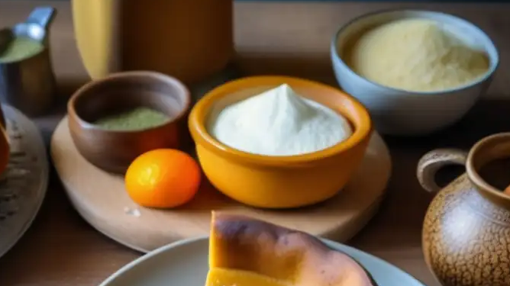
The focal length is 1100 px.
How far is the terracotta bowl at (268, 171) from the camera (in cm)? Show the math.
Opposite edges: (188, 130), (373, 130)
Physical size ≈ 11.7 cm
Apparent size = 373 - 188 = 185 px
Depth = focal length × physical size / apparent size = 1100 × 11.7 / 185 = 69.6 cm
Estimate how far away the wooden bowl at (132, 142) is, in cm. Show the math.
Opposite edges: (67, 109), (189, 109)
Physical size ≈ 8.3 cm
Apparent size = 189 - 67 = 122 px
Depth = focal length × physical size / apparent size = 1100 × 8.3 / 122 = 74.8 cm
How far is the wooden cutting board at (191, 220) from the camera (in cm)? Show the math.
Opposite edges: (52, 162), (390, 179)
Physical size ≈ 22.0 cm
Apparent size = √((390 - 52)² + (179 - 162)²) = 338 px
Depth = focal length × physical size / apparent size = 1100 × 22.0 / 338 = 71.6 cm
